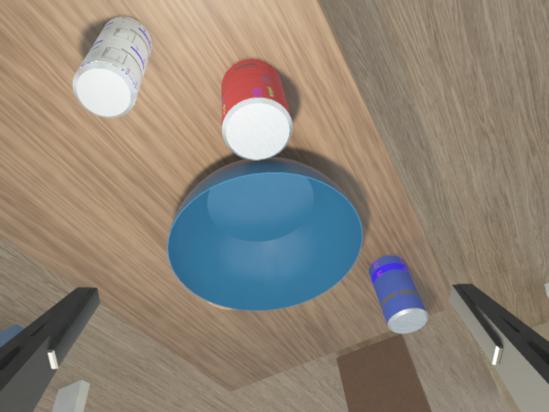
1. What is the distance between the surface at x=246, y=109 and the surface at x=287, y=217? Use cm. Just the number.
27
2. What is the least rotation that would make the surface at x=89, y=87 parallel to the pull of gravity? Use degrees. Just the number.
90
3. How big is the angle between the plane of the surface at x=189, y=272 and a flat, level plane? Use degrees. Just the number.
76
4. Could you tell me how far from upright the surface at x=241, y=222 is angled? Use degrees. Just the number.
90
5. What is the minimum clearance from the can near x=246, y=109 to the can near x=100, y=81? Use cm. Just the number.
9
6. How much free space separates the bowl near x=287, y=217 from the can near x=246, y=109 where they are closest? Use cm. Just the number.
2
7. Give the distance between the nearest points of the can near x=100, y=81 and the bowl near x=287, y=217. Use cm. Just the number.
13
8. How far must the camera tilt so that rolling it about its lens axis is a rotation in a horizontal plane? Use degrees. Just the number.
41
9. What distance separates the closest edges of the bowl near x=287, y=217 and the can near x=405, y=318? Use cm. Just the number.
12
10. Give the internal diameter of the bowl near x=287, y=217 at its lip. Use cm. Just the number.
26
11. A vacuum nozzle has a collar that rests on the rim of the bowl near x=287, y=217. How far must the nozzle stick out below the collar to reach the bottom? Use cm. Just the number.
10
